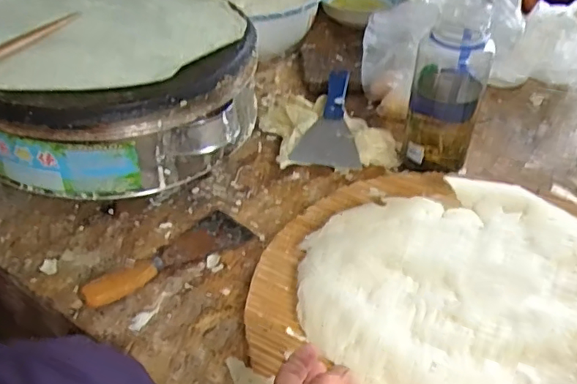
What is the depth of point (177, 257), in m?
0.593
